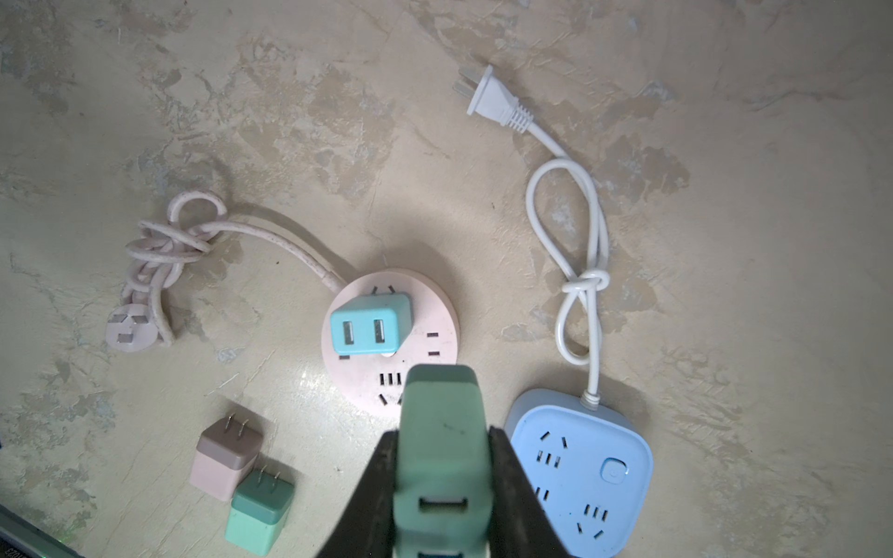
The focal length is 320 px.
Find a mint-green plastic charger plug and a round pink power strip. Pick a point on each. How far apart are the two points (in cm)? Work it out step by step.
Mint-green plastic charger plug: at (444, 483), depth ≈ 7.5 cm
Round pink power strip: at (367, 376), depth ≈ 22.8 cm
Difference in the image plane ≈ 5.9 cm
Depth difference = 22.8 − 7.5 = 15.3 cm
Distance = √(difference in the image plane² + depth difference²) = √(5.9² + 15.3²) = 16.4 cm
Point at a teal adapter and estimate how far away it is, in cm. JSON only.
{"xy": [373, 322], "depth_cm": 17.6}
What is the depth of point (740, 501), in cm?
24.0
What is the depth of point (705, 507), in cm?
24.2
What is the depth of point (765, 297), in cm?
22.5
